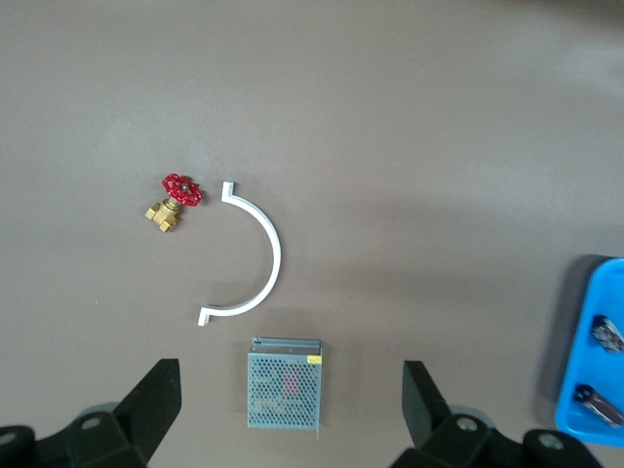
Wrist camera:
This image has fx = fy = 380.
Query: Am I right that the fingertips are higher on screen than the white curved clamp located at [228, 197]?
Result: No.
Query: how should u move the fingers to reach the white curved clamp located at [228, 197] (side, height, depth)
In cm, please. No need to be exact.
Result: 10 cm left, 9 cm up and 33 cm forward in the hand's frame.
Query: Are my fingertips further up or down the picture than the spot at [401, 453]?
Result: In the picture, the fingertips appear further up.
